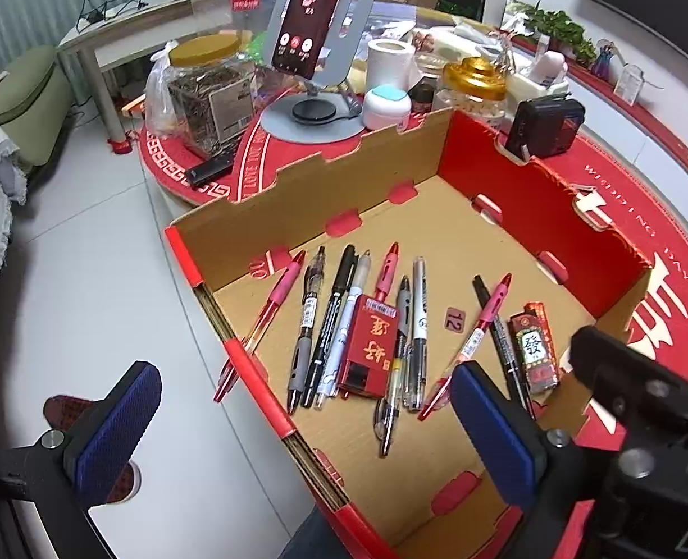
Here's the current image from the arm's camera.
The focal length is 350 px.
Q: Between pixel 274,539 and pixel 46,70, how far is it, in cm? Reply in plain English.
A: The distance separating pixel 46,70 and pixel 274,539 is roughly 195.8 cm.
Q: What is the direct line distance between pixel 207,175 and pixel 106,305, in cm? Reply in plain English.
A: The vector from pixel 207,175 to pixel 106,305 has a length of 53.5 cm.
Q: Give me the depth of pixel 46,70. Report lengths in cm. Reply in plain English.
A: The estimated depth of pixel 46,70 from the camera is 91.7 cm.
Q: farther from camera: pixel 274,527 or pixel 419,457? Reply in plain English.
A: Between pixel 274,527 and pixel 419,457, the one lying at greater depth is pixel 274,527.
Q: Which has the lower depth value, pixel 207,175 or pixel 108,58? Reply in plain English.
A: Measured from the camera, the closer of pixel 207,175 and pixel 108,58 is pixel 207,175.
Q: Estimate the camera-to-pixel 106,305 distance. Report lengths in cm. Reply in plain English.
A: Along the camera's viewing axis, pixel 106,305 is 72.3 cm out.
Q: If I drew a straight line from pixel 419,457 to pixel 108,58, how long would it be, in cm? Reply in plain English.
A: From pixel 419,457 to pixel 108,58 it is 134.4 cm.
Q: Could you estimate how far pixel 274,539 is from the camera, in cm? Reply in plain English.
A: Pixel 274,539 is at a depth of 48.2 cm.
